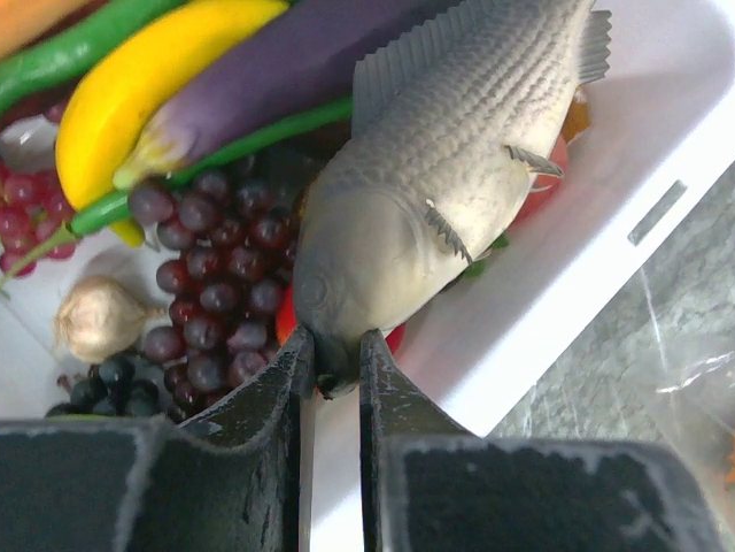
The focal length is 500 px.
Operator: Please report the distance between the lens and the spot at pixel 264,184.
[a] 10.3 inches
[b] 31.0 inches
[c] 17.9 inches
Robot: [a]
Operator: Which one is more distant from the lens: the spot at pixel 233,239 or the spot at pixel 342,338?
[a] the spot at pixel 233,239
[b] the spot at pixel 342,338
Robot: [a]
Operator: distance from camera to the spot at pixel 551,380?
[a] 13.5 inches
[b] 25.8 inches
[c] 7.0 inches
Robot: [a]
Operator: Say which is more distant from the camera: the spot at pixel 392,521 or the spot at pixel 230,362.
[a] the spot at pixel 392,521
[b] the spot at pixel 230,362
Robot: [b]
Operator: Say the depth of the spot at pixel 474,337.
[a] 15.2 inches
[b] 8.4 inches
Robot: [b]
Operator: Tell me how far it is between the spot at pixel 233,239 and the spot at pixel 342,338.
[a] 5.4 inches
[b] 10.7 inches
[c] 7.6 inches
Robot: [a]
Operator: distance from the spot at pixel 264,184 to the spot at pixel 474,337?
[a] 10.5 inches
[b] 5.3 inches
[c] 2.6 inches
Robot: [b]
